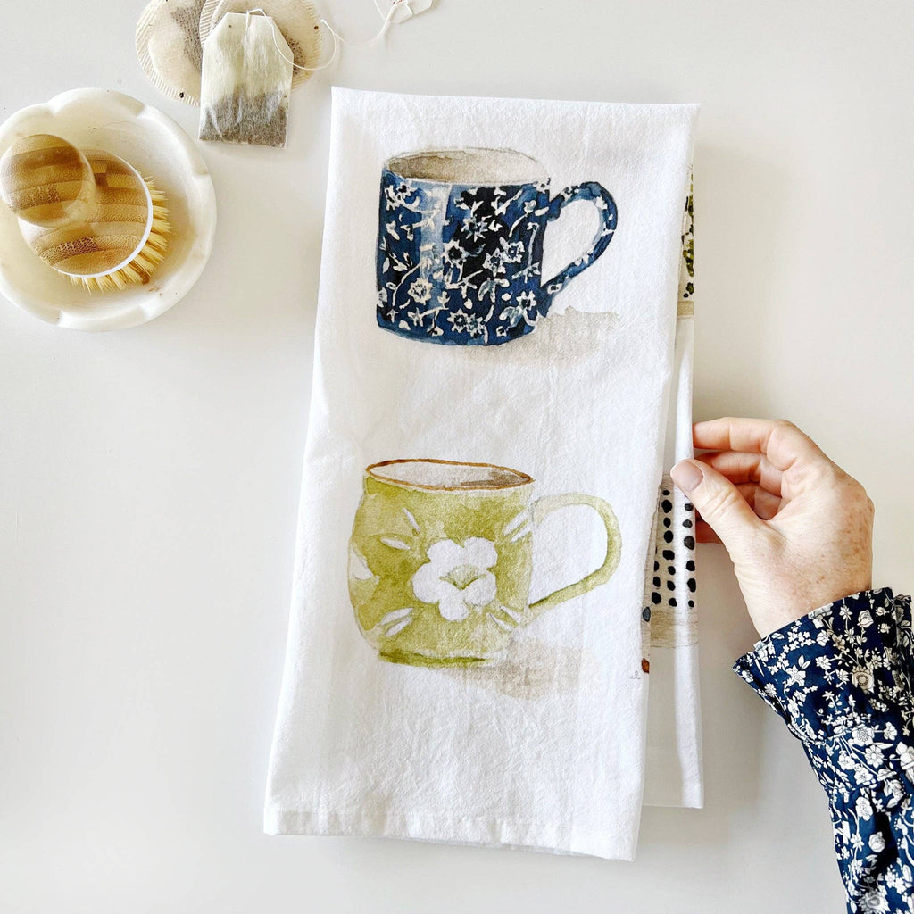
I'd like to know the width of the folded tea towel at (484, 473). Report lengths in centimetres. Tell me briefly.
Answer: About 17.1 cm across.
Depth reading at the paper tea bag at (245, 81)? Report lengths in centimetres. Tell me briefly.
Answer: Maybe 53.0 cm.
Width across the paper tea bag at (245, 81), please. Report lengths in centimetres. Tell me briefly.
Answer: That'd be about 4.5 cm.
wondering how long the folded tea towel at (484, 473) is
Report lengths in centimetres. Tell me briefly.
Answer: Around 36.2 cm, longest side.
